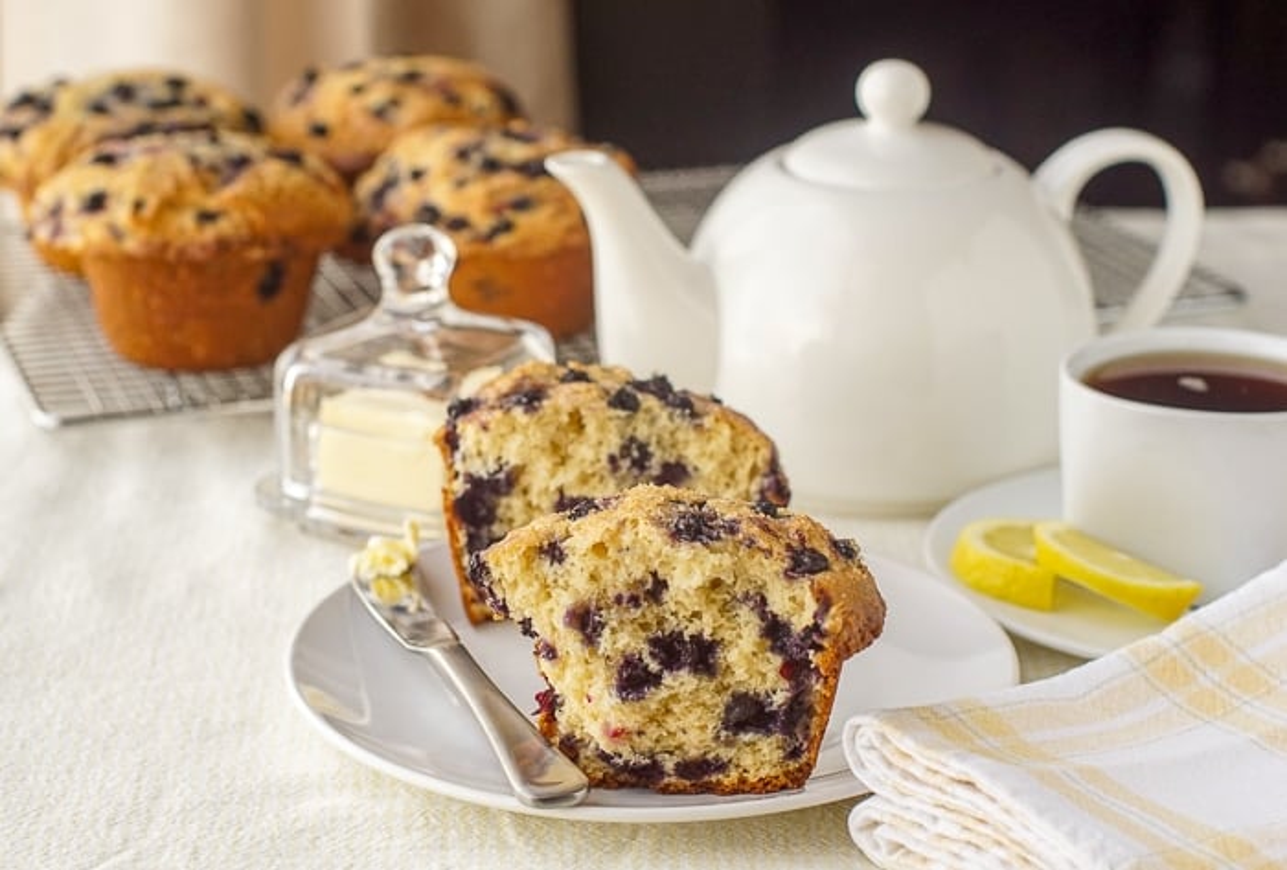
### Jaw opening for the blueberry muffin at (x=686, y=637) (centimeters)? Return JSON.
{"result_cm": 8.9}

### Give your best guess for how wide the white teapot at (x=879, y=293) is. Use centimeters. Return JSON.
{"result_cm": 17.7}

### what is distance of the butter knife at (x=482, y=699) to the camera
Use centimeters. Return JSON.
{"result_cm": 70.4}

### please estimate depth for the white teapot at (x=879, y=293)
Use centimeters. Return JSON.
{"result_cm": 85.3}

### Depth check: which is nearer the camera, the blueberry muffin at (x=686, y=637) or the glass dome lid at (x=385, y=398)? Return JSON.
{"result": "blueberry muffin"}

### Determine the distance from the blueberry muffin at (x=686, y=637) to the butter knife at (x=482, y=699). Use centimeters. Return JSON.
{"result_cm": 5.9}

